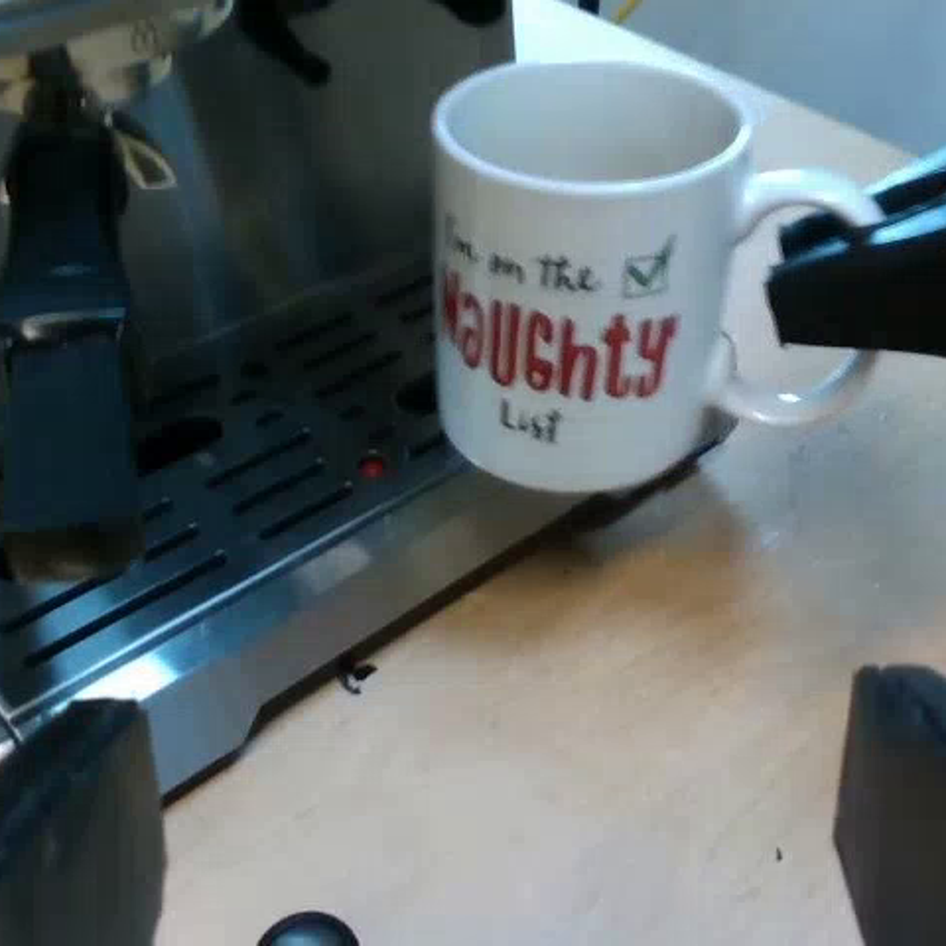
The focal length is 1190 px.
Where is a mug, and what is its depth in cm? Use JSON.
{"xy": [584, 276], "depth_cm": 28.8}
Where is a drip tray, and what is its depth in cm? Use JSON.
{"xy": [209, 533], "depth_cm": 37.1}
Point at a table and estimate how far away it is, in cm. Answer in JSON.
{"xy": [663, 671], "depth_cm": 40.9}
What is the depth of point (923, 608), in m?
0.436
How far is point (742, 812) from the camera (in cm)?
37.0
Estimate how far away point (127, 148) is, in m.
0.322
